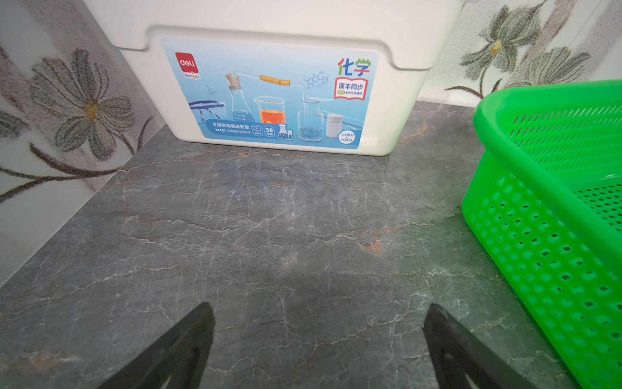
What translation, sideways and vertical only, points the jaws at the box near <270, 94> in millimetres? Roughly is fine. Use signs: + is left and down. [+43, -73]
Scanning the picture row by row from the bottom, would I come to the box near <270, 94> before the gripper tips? no
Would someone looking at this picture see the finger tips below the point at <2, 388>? no
